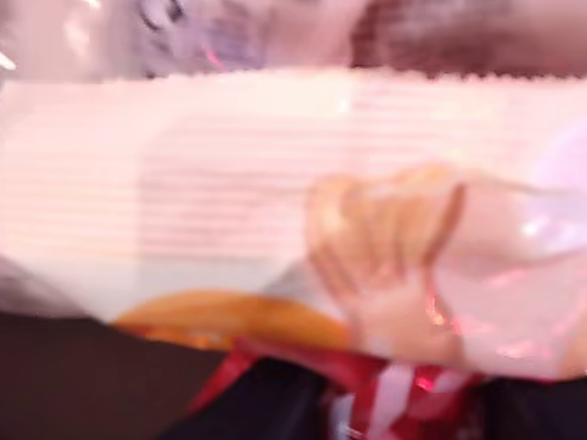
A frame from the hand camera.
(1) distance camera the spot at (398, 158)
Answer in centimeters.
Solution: I'd estimate 9.0 cm.
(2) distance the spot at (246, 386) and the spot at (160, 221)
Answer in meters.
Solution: They're about 0.024 m apart.
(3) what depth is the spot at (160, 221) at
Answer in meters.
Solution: The camera is 0.096 m from the spot at (160, 221).
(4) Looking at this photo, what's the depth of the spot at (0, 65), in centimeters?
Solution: The spot at (0, 65) sits about 12.2 cm away.
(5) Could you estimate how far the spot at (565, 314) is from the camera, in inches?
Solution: Maybe 3.8 in.
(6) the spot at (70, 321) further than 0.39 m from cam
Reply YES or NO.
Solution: NO.
